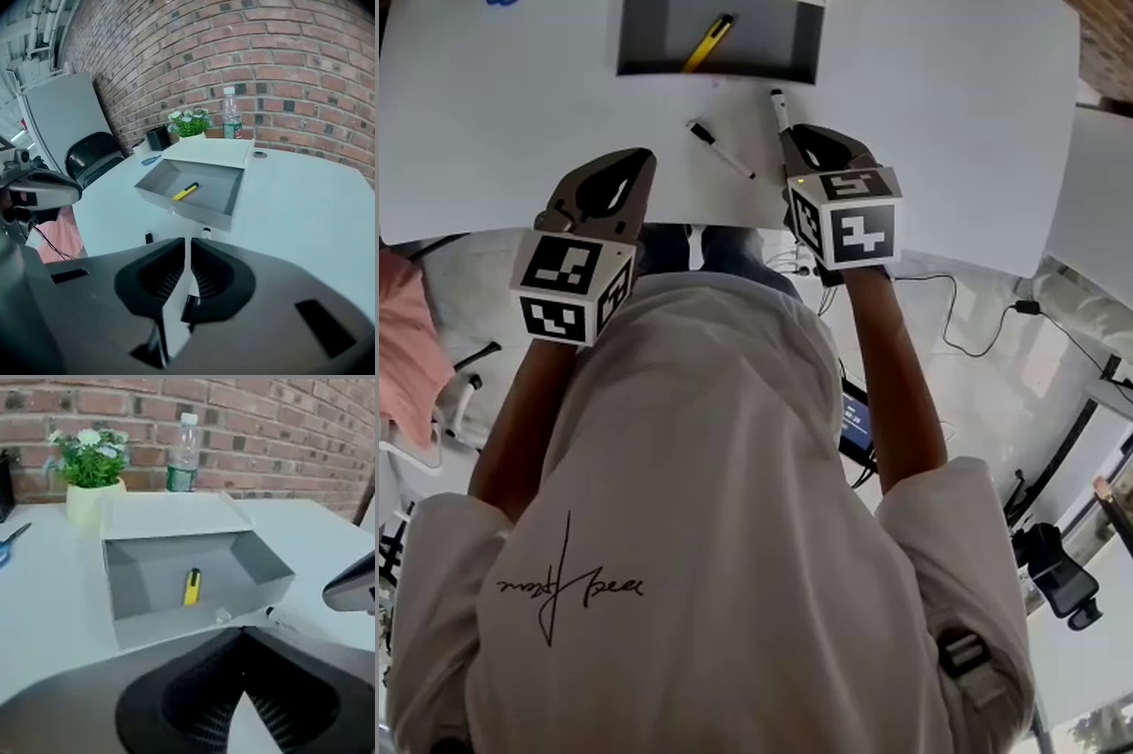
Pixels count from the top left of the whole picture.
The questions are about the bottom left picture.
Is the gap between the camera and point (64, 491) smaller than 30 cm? no
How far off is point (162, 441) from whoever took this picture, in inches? 19.5 in, roughly.
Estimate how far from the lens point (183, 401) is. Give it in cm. Close to 44.3 cm.
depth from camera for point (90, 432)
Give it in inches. Point (90, 432) sits about 12.8 in away.
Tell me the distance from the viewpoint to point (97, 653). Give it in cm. About 24.8 cm from the camera.
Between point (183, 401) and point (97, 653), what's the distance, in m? Best guess: 0.529 m.
